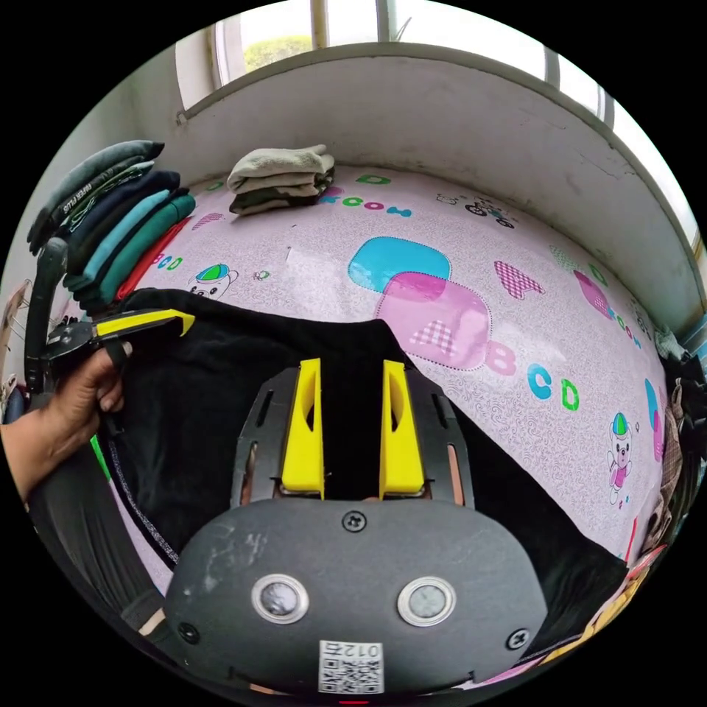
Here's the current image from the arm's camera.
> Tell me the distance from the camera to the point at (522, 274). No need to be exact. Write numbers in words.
twenty-six centimetres
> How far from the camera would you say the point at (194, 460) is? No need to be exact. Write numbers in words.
fourteen centimetres
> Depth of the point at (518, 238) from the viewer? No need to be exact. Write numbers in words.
thirty-two centimetres
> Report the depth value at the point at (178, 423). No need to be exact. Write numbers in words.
sixteen centimetres
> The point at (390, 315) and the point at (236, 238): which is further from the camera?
the point at (236, 238)
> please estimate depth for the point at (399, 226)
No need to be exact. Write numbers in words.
thirty-one centimetres
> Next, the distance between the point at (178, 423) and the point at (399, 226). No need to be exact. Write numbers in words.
forty-two centimetres
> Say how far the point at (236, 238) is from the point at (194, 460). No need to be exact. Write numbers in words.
thirty-nine centimetres
